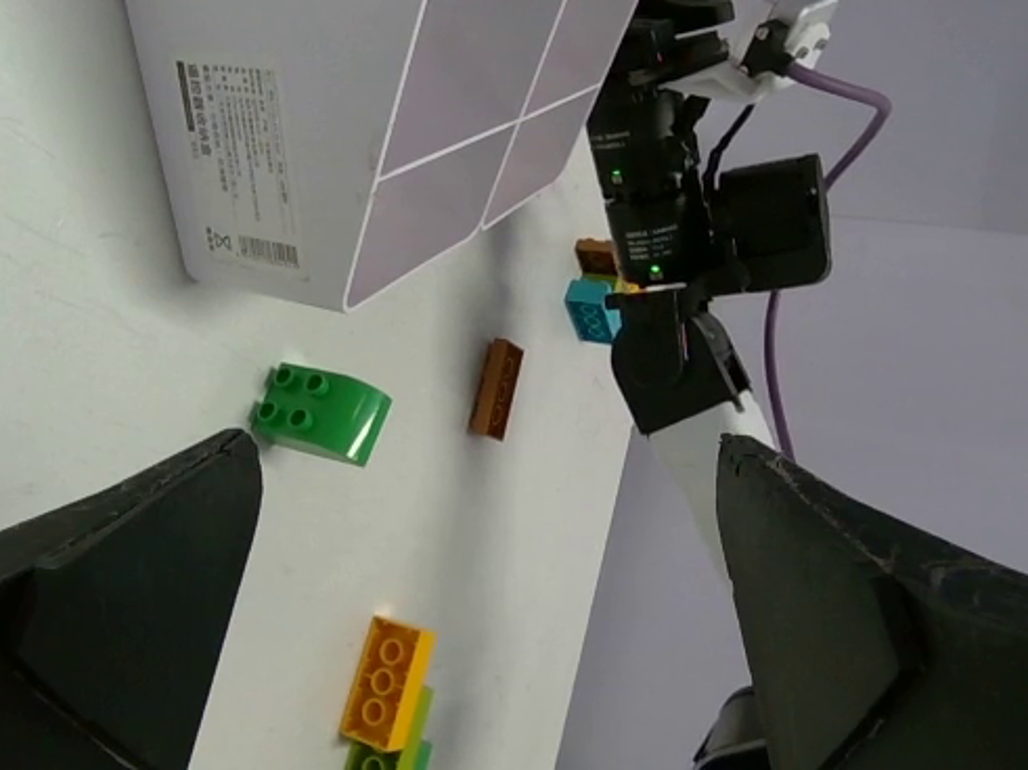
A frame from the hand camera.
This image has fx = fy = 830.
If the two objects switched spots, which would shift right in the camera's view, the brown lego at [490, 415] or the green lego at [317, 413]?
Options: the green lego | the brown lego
the green lego
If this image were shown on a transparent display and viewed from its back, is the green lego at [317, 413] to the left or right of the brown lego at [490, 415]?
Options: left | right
right
